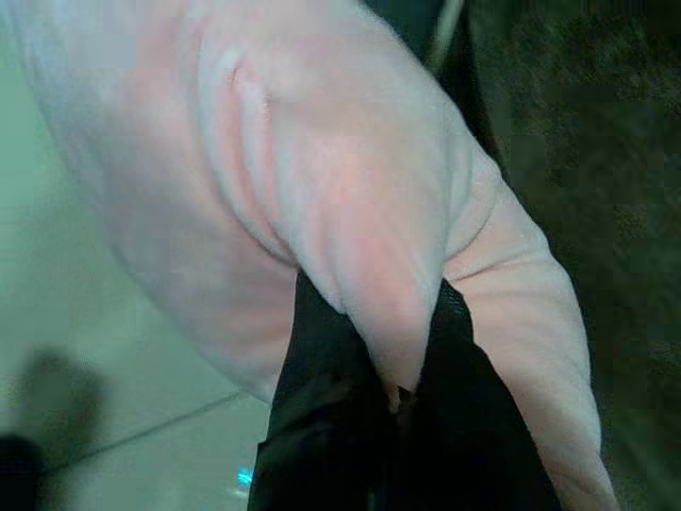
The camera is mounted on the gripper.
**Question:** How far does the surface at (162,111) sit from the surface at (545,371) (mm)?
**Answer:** 109 millimetres.

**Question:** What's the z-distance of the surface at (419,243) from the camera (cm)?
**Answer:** 6.1 centimetres.

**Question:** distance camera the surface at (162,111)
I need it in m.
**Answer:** 0.101 metres.

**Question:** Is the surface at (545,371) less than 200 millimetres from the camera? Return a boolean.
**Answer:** True

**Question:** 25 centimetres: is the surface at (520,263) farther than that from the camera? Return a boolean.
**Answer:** False

